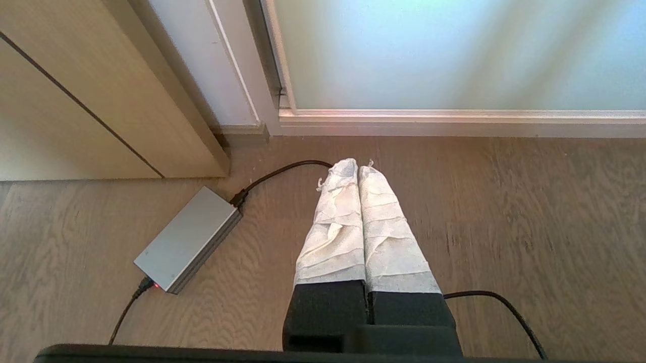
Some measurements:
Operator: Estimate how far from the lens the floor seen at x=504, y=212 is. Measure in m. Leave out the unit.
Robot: 0.749
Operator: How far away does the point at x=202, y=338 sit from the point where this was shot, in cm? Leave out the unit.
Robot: 66.8
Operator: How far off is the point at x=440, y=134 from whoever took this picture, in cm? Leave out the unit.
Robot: 83.6
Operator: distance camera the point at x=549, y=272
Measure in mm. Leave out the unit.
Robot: 690
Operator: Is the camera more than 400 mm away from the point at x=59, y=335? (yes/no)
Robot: yes
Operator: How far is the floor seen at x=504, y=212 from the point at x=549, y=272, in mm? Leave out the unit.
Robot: 151
